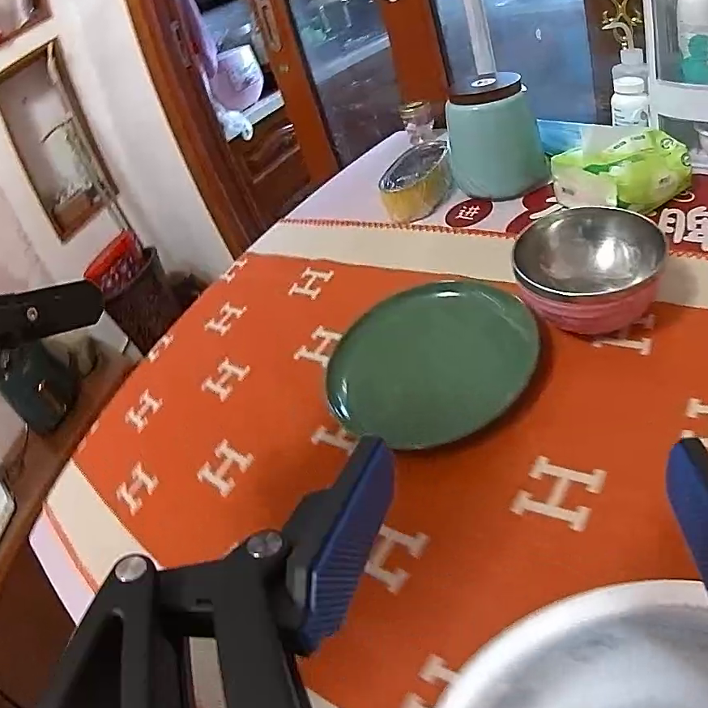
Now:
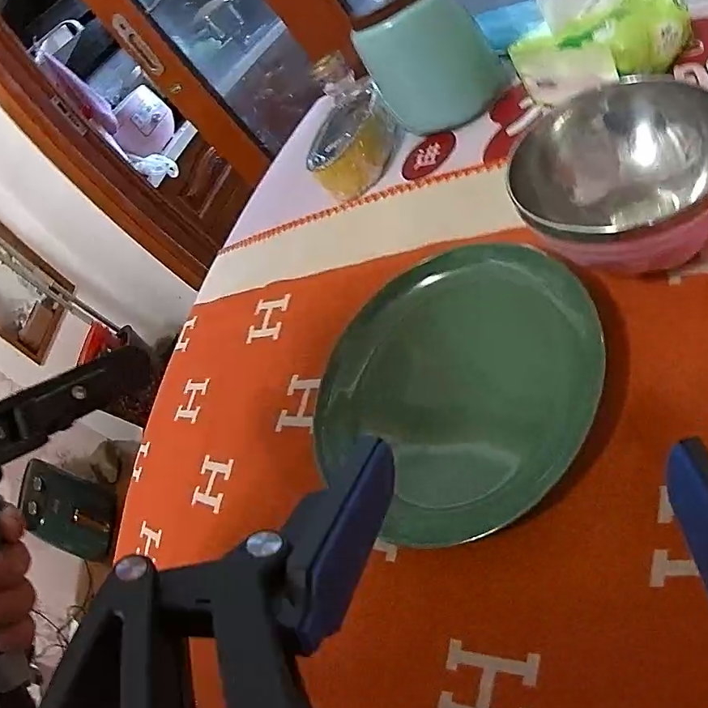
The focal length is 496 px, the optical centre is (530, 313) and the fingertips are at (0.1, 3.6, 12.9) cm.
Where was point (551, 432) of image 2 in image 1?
[480, 405]
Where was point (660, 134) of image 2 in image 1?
[619, 249]
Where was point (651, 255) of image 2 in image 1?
[579, 318]
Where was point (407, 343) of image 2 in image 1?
[406, 328]
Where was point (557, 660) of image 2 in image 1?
[436, 542]
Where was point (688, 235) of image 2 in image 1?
[605, 313]
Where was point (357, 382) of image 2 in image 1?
[367, 343]
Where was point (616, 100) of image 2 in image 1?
[597, 219]
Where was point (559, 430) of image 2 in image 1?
[485, 405]
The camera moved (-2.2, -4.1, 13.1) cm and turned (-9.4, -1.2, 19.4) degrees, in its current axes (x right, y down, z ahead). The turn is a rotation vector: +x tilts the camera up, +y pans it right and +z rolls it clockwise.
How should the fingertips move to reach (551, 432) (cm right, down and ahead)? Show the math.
Match in image 1: (480, 405)
Lens distortion: small
Corrected for the turn = (480, 405) rotated by (9.4, 1.2, -19.4) degrees = (510, 333)
Disparity in y = 333 - 432 = -99 px
Pixels from centre = 333 - 313 = 20 px
Depth = (focal length * move down - pixels from centre * move ahead) / disparity = (496 * (-4.1) - 20 * 13.1) / (-99) = (-2033.6 - 262) / (-99) = -2295.6 / (-99) = 23.2 cm
Right of the camera ≈ 1.0 cm
Down from the camera ≈ 5.7 cm
Offset = (right, down, depth) - fingertips = (1.0, 5.7, 23.2) - (0.1, 3.6, 12.9) = (0.9, 2.1, 10.3) cm
If I closed now, would that point be between the fingertips? no
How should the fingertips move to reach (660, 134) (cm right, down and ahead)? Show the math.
Match in image 1: (619, 249)
Lens distortion: too large to triangulate
Depth by eye ≈ 24.9 cm
Right of the camera ≈ 7.0 cm
Down from the camera ≈ -9.7 cm
Offset = (right, down, depth) - fingertips = (7.0, -9.7, 24.9) - (0.1, 3.6, 12.9) = (6.9, -13.3, 12.0) cm
If I closed now, would that point be between the fingertips? no
